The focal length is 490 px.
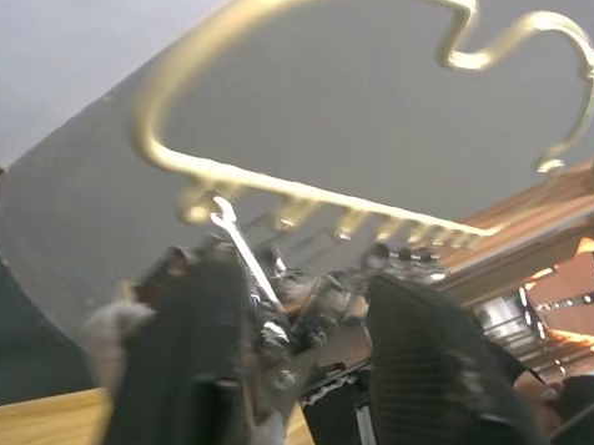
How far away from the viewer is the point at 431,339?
8.1 cm

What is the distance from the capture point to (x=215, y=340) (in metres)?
0.069

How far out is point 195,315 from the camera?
2.90 inches

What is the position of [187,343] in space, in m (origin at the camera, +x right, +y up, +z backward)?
(-0.015, -0.017, -0.068)

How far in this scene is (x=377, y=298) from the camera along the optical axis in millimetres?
102

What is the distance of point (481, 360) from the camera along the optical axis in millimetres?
75

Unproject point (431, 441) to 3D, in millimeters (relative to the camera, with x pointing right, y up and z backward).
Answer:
(20, -33, -73)

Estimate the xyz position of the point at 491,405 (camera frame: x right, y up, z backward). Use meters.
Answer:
(0.026, -0.025, -0.067)

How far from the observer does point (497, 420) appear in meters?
0.065

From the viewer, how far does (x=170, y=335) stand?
0.228 feet

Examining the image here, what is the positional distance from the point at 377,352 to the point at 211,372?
0.138 feet

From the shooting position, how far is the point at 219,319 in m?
0.073

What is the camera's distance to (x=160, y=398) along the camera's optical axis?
59 millimetres
